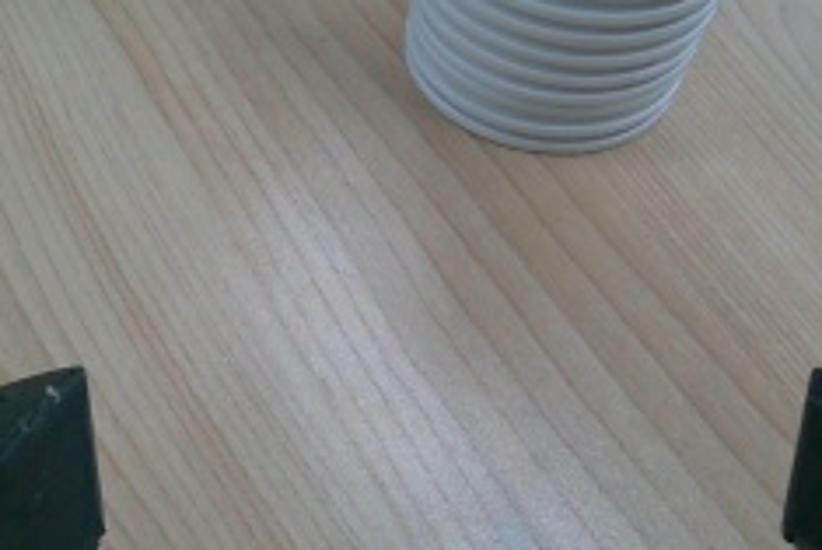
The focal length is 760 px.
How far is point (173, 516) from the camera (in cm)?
13.9
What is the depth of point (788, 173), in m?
0.188
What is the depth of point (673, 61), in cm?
17.4
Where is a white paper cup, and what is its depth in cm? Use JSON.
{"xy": [557, 19], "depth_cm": 15.6}
